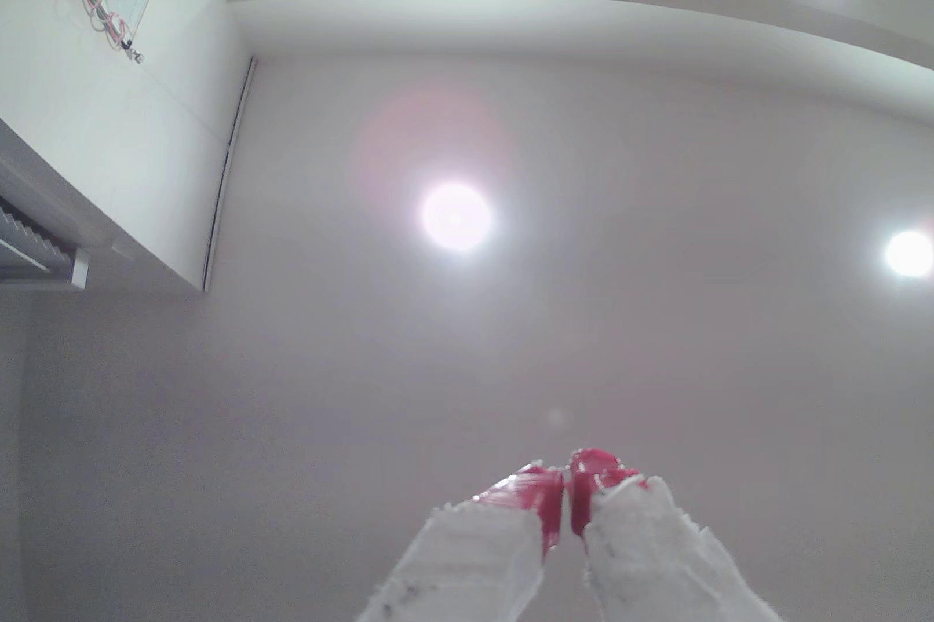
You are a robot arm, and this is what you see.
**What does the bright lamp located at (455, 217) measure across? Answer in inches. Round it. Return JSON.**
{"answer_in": 6}

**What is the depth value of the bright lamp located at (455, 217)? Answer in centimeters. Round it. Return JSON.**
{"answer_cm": 149}

